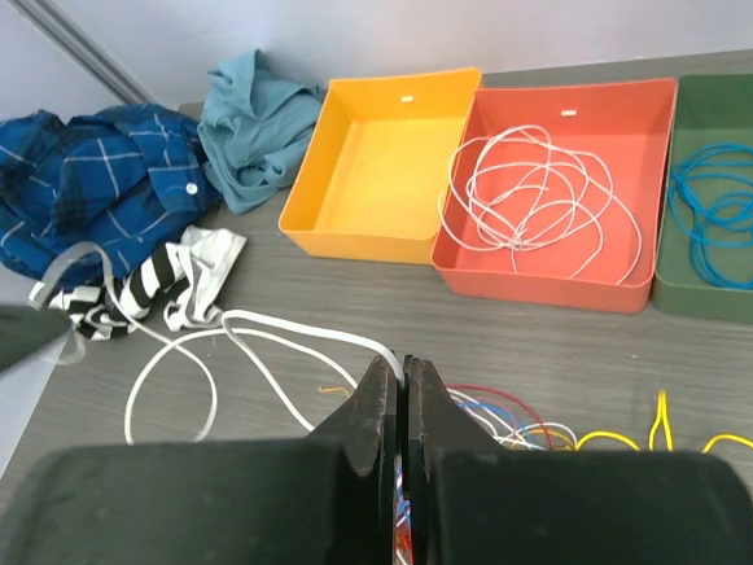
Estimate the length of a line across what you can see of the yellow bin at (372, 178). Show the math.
Real size ≈ 20.7 cm
Edges: (350, 258), (400, 77)
Apparent size = √((400 - 350)² + (258 - 77)²) = 188 px
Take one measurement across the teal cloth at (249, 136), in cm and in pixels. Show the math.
Real size ≈ 16.6 cm
Edges: (227, 201), (271, 74)
Apparent size = √((271 - 227)² + (201 - 74)²) = 134 px
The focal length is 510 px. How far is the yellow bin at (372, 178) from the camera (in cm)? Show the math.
Depth = focal length × real size / apparent size = 510 × 20.7 / 188 = 56.2 cm
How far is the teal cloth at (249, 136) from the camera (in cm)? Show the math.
Depth = focal length × real size / apparent size = 510 × 16.6 / 134 = 63.2 cm
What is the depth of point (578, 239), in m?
0.473
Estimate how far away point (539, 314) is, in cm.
46.0
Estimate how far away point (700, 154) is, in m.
0.466
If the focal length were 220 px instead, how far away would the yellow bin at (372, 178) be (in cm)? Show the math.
Depth = focal length × real size / apparent size = 220 × 20.7 / 188 = 24.2 cm
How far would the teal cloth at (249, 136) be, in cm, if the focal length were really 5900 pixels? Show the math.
Depth = focal length × real size / apparent size = 5900 × 16.6 / 134 = 730.9 cm
